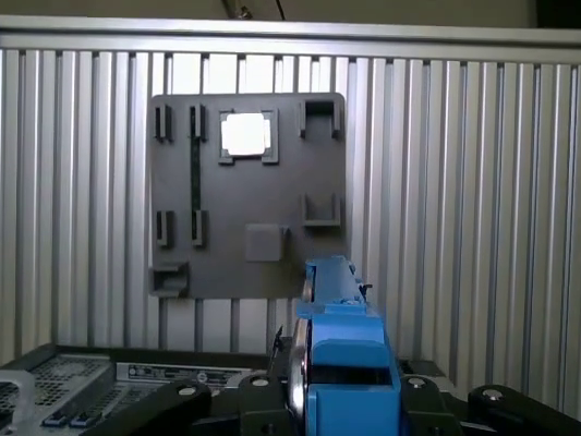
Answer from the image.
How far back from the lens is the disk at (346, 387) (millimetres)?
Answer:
~106 mm
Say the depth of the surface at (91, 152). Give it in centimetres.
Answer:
~46.8 cm
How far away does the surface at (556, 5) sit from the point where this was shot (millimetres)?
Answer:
~1182 mm
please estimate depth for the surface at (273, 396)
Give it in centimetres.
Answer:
~10.4 cm
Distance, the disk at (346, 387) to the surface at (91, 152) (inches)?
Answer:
~17.5 in
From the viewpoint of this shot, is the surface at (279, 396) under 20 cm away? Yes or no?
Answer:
yes
